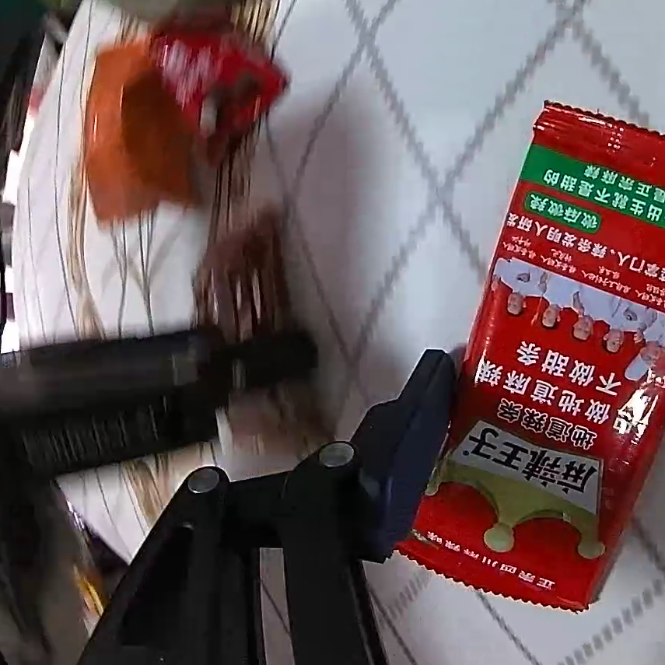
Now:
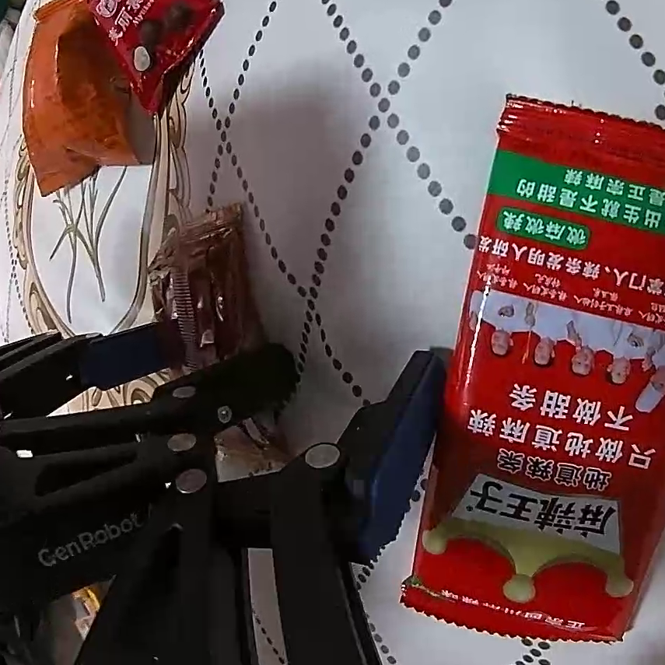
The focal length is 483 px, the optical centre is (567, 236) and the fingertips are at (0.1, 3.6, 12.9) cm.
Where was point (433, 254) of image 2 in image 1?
[445, 286]
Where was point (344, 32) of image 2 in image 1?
[407, 116]
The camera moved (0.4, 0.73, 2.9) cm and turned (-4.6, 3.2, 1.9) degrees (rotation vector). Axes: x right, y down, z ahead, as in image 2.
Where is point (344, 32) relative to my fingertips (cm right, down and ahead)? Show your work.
Match in image 1: (407, 116)
Lens distortion: too large to triangulate
Estimated depth ≈ 13.0 cm
Right of the camera ≈ -7.0 cm
Down from the camera ≈ -6.4 cm
From the fingertips = (right, down, depth) − fingertips = (-7.0, -6.4, 13.0) − (0.1, 3.6, 12.9) = (-7.1, -10.0, 0.1) cm
Would closing now pinch that exact spot? no
